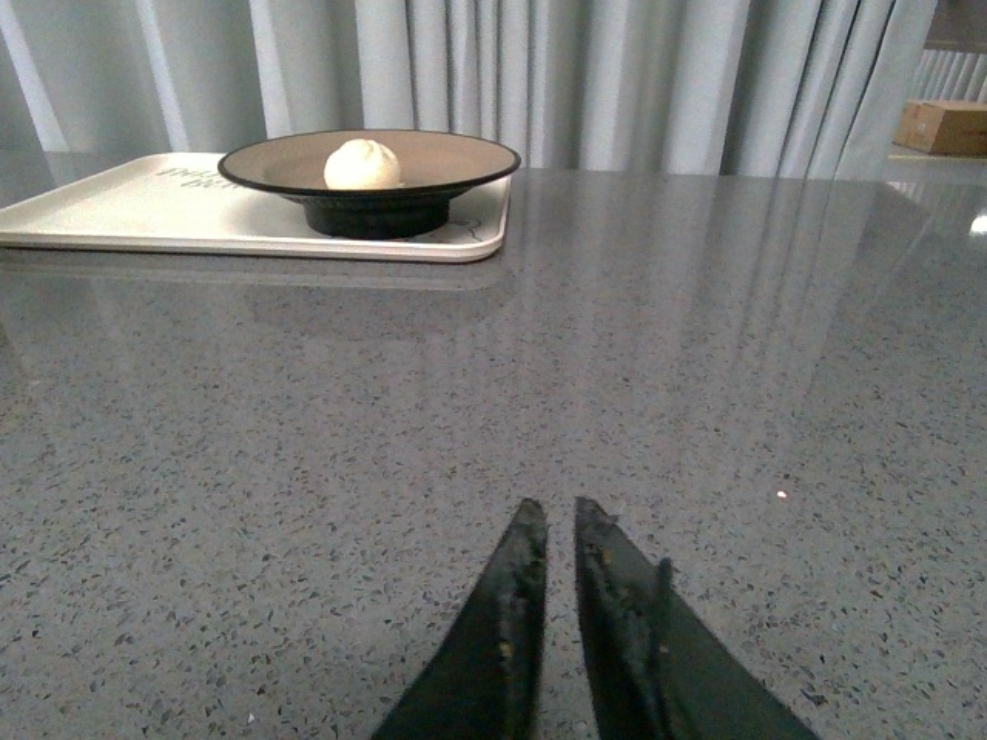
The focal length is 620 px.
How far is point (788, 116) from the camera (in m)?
0.648
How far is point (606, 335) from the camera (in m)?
0.327
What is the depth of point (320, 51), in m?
0.647
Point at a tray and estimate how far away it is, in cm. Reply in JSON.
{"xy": [162, 201], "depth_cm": 53.7}
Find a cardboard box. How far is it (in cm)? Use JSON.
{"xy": [936, 127], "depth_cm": 77.1}
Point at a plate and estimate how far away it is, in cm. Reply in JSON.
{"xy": [443, 165], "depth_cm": 52.3}
